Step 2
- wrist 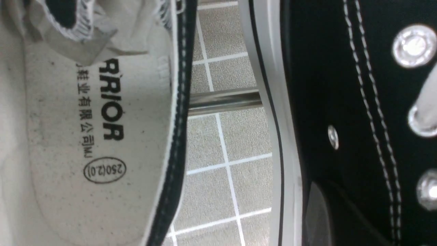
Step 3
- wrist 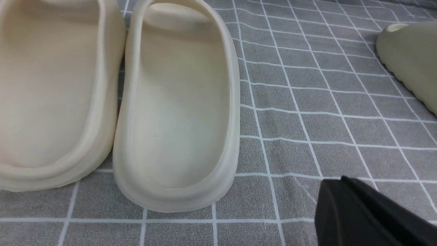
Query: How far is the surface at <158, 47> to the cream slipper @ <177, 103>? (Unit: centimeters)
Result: Estimated: 7.0 centimeters.
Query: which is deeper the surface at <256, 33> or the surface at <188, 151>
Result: The surface at <256, 33> is further.
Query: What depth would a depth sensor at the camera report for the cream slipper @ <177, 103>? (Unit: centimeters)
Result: Close to 26.0 centimeters.
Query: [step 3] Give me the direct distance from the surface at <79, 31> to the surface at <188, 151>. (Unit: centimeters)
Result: I get 16.8 centimeters.
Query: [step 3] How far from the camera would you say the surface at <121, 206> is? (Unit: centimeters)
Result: Approximately 20.7 centimeters.
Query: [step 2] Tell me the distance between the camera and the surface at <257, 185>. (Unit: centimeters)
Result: The surface at <257, 185> sits about 23.3 centimeters away.
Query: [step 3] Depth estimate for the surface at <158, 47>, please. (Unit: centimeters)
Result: The camera is 29.5 centimeters from the surface at <158, 47>.
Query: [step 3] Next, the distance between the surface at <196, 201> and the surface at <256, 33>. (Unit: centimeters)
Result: Straight line: 27.2 centimeters.
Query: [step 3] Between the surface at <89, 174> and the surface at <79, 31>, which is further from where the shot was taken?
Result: The surface at <79, 31> sits farther back.
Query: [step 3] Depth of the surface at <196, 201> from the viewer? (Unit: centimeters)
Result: Roughly 20.0 centimeters from the viewpoint.
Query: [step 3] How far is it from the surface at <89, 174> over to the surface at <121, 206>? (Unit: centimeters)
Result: The distance is about 3.5 centimeters.
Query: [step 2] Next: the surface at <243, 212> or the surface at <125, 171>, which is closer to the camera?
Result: The nearer one is the surface at <125, 171>.
